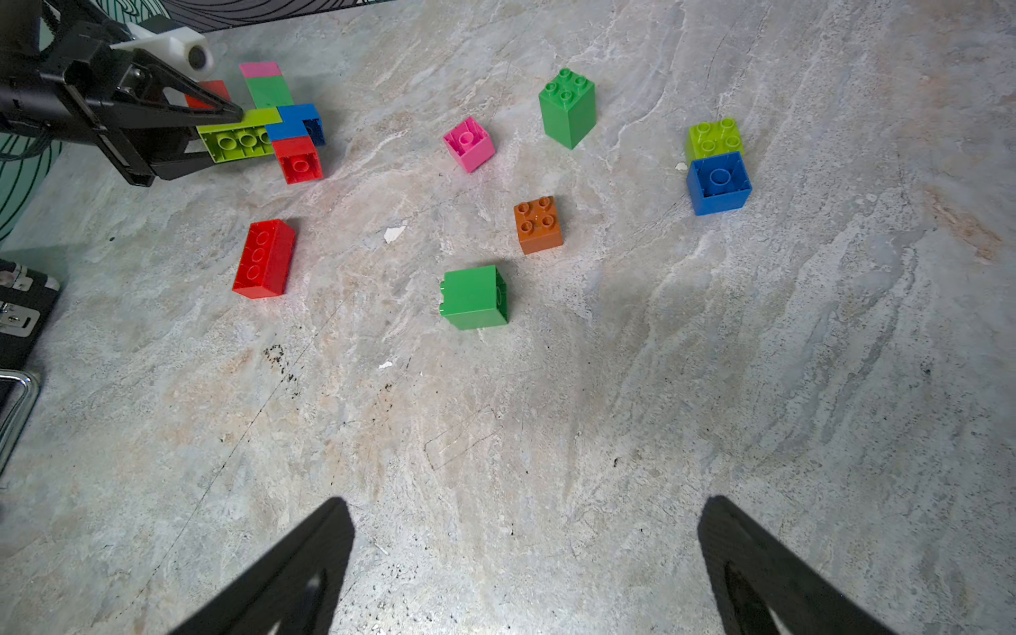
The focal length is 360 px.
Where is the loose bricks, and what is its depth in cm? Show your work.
Pixel: (474, 297)
Edges: (469, 269), (476, 328)
Apparent span = √((476 − 469)² + (328 − 269)²) = 59 px
Physical span ≈ 4.2 cm
Distance from the camera = focal length × physical span / apparent span = 360 × 4.2 / 59 = 25.6 cm
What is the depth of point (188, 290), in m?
0.34
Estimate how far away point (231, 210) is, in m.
0.37
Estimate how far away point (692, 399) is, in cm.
23.1
